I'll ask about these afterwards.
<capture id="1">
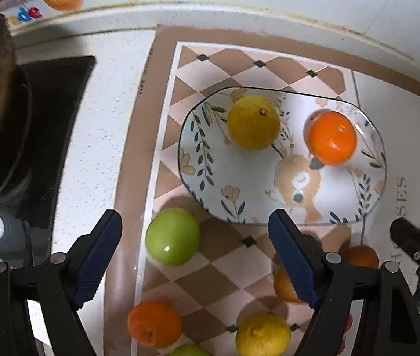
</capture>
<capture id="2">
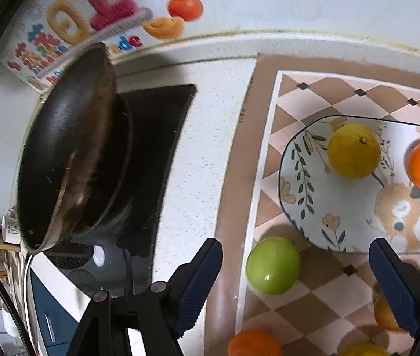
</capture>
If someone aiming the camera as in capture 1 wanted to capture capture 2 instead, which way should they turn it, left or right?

Left.

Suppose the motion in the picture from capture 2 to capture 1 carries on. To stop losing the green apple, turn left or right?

Left.

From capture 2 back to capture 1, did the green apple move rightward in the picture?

No.

